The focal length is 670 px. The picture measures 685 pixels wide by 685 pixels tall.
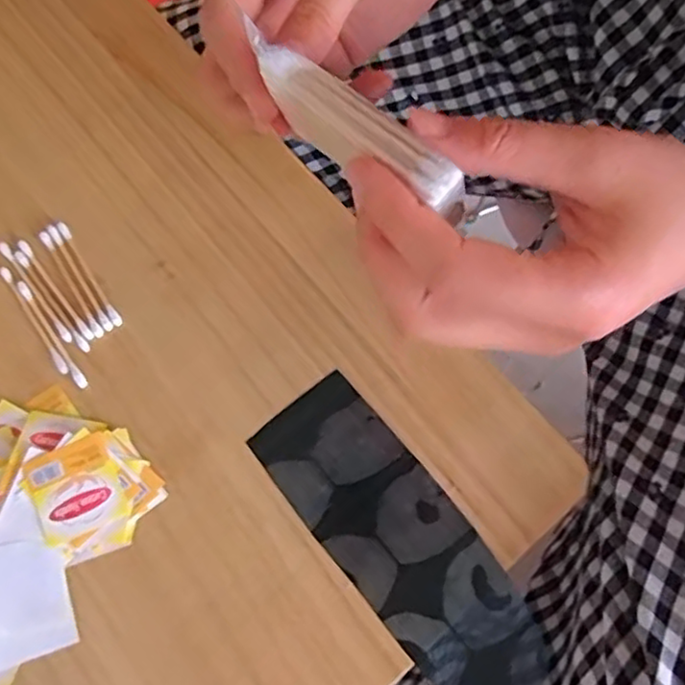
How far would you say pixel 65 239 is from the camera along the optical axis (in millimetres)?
375

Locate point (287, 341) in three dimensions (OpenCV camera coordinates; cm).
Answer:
(-2.9, -0.1, 35.4)

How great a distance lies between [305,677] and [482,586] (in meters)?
0.09

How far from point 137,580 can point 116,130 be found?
0.835ft

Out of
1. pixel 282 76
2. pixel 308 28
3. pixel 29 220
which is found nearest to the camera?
pixel 282 76

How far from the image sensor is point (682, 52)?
33.6 centimetres

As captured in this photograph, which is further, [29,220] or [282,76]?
[29,220]

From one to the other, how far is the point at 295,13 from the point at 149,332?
0.608ft

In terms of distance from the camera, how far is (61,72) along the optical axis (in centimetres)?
41.7

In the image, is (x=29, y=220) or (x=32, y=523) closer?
(x=32, y=523)

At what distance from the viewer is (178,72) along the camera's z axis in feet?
1.35

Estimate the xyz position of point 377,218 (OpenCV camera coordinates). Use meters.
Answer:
(0.010, -0.036, 0.193)

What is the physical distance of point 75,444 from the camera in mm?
335

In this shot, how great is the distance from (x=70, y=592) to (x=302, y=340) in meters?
0.16

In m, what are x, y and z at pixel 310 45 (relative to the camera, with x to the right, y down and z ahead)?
(-0.011, -0.106, 0.235)

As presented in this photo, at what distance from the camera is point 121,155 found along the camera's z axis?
0.40 m

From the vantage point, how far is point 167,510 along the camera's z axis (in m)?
0.33

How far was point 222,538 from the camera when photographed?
1.075 ft

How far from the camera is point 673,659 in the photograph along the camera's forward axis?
280 mm

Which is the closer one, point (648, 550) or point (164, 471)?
point (648, 550)

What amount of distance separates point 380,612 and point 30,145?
1.070 feet

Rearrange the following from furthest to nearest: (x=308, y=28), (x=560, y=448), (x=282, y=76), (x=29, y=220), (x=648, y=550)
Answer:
(x=29, y=220), (x=560, y=448), (x=648, y=550), (x=308, y=28), (x=282, y=76)

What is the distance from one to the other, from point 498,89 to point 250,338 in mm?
216
